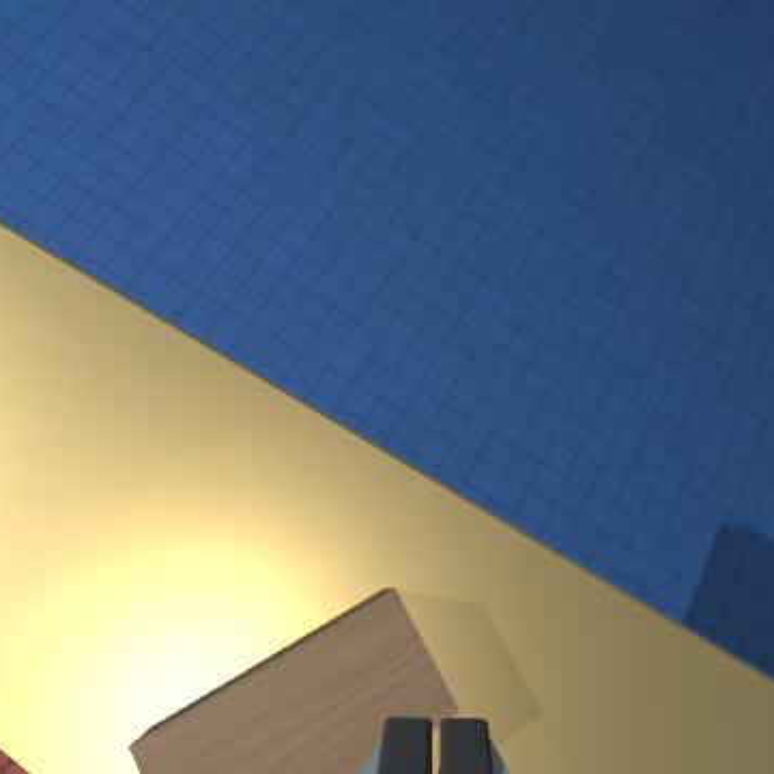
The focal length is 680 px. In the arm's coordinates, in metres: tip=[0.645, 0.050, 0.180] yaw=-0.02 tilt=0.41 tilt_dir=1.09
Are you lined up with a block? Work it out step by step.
Block: at (308, 701)
Going straight down, the gripper lands at: (371, 668)
Gap right in the image ~ -0.017 m
Gap up in the image ~ -0.008 m
Image right, in the arm's axes = (cos(yaw), sin(yaw)) = (cos(-0.02), sin(-0.02)) = (1.000, -0.020)
Image up, in the arm's axes = (-sin(yaw), cos(yaw)) = (0.020, 1.000)
Move = gap right * image right + gap up * image up = -0.017 * (1.000, -0.020) + (-0.008) * (0.020, 1.000) = (-0.017, -0.008) m
Goal = tip + move = (0.645, 0.050) + (-0.017, -0.008) = (0.628, 0.042) m
Distance to move = sqrt((-0.017)**2 + (-0.008)**2) = 0.019 m
Lined up (within 0.02 m)? 0.019 < 0.02, so yes
